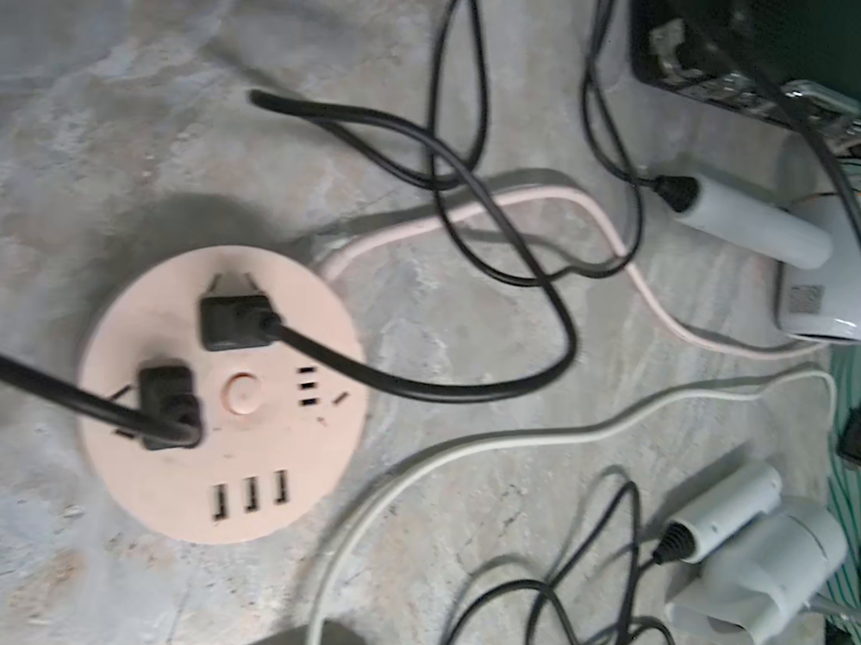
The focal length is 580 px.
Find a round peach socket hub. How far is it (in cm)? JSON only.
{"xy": [222, 492], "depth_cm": 22.3}
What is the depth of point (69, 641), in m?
0.219
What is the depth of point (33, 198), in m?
0.207
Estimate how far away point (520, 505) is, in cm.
35.1
